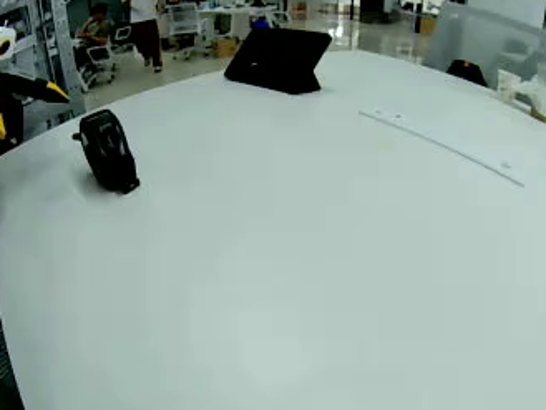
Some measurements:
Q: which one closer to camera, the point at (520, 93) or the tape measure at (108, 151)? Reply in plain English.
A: The point at (520, 93) and the tape measure at (108, 151) differ in depth, and the closer of them is the tape measure at (108, 151).
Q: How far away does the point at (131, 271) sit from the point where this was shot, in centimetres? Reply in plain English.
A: Looking through the camera, the point at (131, 271) is about 27.5 cm away.
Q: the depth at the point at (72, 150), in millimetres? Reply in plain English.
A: The camera sees the point at (72, 150) at a depth of 505 mm.
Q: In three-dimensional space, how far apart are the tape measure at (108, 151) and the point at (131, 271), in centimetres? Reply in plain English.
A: The real-world distance between the tape measure at (108, 151) and the point at (131, 271) is approximately 17.4 cm.
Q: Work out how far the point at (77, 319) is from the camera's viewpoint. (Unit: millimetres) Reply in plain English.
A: The camera sees the point at (77, 319) at a depth of 233 mm.
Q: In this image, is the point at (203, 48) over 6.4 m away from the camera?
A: no
